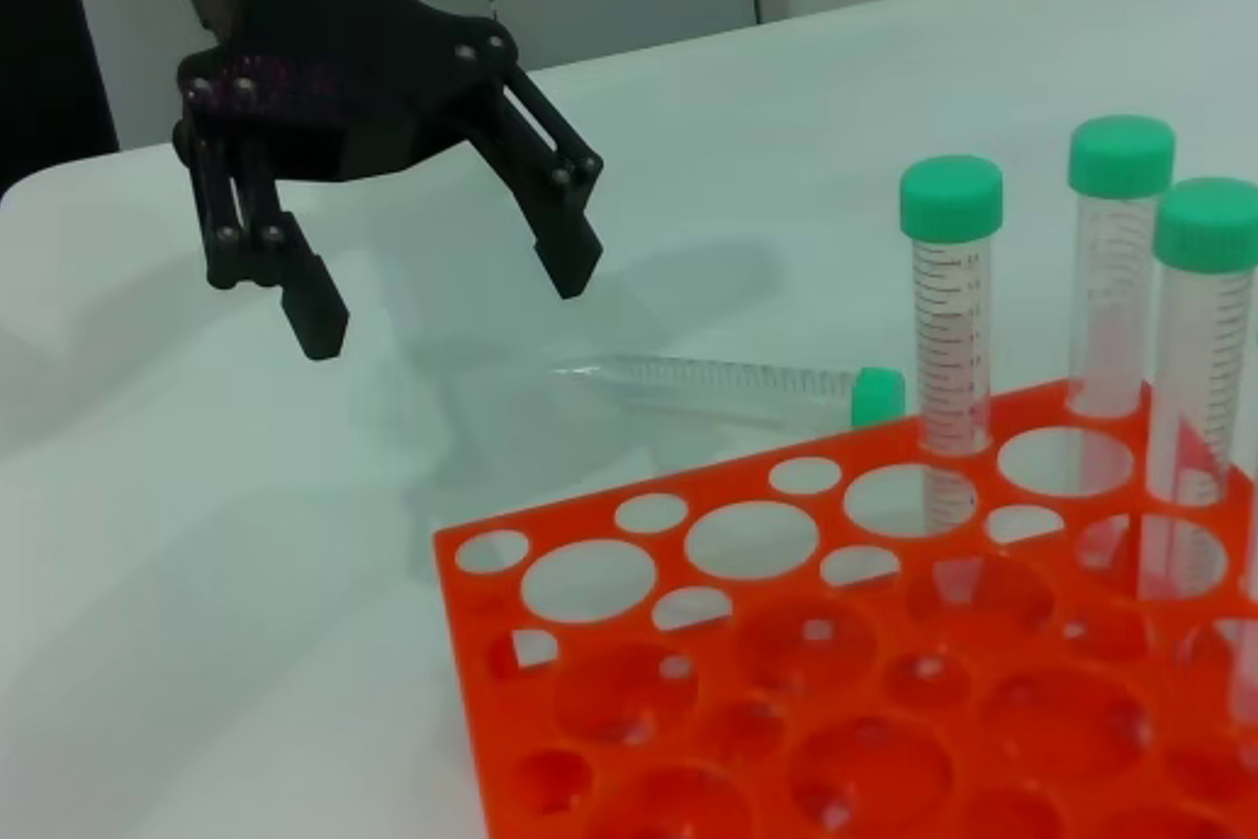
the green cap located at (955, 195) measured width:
0.02m
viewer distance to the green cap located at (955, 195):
0.30m
